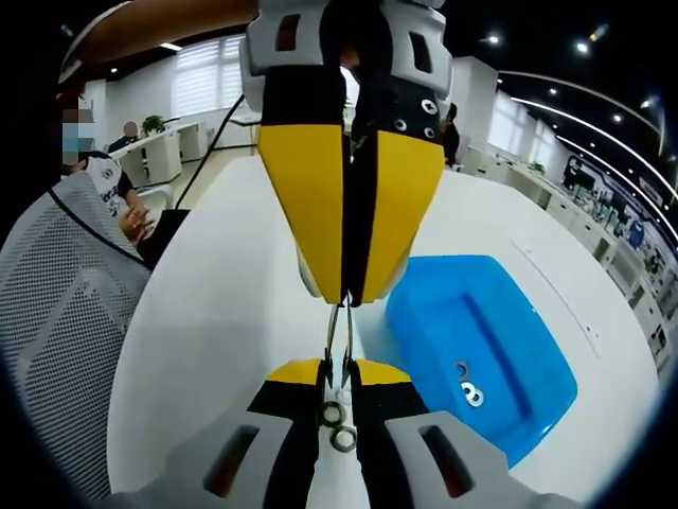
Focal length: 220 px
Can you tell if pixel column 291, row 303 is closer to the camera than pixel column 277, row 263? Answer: Yes.
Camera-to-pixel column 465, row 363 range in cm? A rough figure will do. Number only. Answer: 15
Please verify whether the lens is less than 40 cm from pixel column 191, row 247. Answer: Yes.
